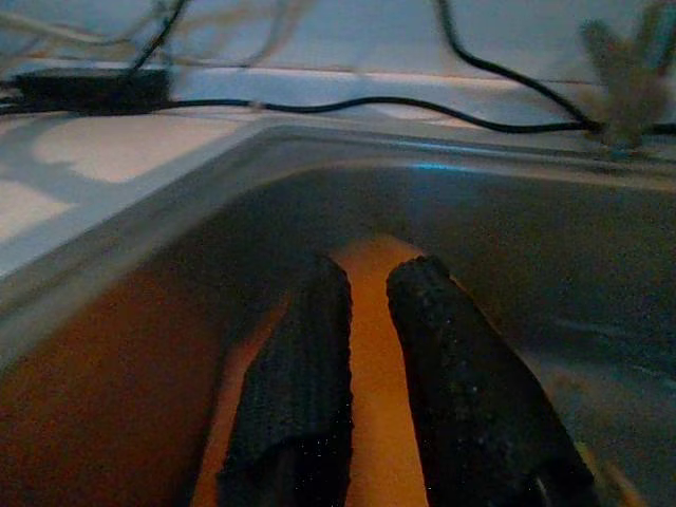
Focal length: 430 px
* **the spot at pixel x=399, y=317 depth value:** 8.4 cm
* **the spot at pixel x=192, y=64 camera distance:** 41.3 cm
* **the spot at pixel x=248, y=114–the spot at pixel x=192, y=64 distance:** 8.5 cm
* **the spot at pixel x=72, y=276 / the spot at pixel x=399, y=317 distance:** 14.5 cm
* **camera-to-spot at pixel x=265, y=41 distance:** 38.9 cm
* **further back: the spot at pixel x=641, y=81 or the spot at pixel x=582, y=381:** the spot at pixel x=582, y=381
